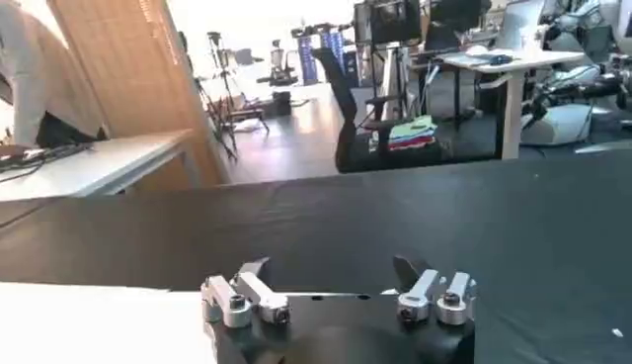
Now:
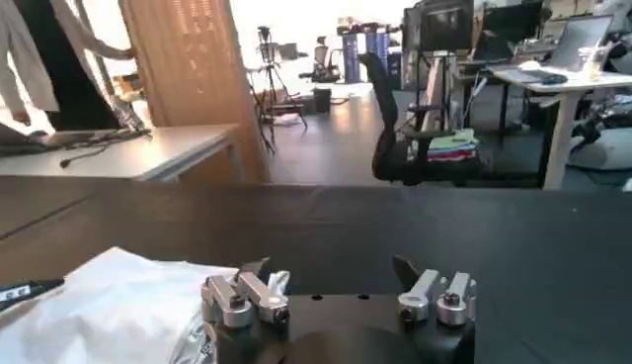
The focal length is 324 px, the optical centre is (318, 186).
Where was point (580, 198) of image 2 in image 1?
[540, 164]
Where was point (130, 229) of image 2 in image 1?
[64, 252]
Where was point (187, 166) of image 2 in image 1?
[138, 176]
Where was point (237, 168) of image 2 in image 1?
[194, 176]
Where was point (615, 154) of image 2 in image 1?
[561, 130]
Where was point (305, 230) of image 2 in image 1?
[263, 229]
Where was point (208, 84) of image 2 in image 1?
[155, 90]
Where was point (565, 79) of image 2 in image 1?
[510, 59]
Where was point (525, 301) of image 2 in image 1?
[501, 273]
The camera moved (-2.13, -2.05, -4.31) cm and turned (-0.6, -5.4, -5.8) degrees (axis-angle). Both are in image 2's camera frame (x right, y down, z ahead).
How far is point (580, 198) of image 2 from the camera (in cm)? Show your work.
In image 1: (540, 164)
Lens distortion: small
Corrected for the turn = (540, 164) rotated by (0.6, 5.4, 5.8) degrees = (590, 185)
Shift in y = 185 - 198 = -13 px
Pixels from centre = 185 - 186 = -1 px
Depth = (focal length * move down - pixels from centre * move ahead) / shift = (324 * (-2.05) - (-1) * (-4.31)) / (-13) = (-664.2 - 4.31) / (-13) = -668.51 / (-13) = 51.4 cm
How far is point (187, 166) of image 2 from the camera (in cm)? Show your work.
In image 1: (138, 176)
Lens distortion: small
Corrected for the turn = (138, 176) rotated by (0.6, 5.4, 5.8) degrees = (178, 157)
Shift in x = 178 - 187 = -9 px, too small to triangulate
Estimated depth ~ 113.3 cm
